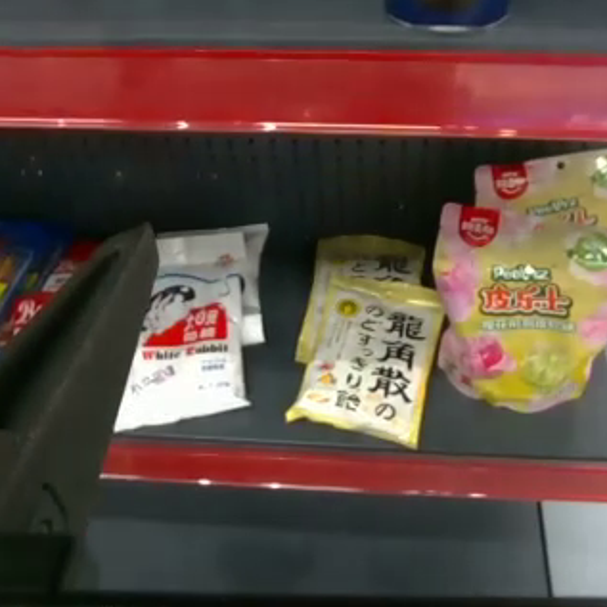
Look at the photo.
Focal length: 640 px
How far should the jaws open to grab the yellow packet seen at (372, 364)? Measure in inches.

4.7

How far does the yellow packet seen at (372, 364) lie from the point of view of this shot? Measure in inches.

26.0

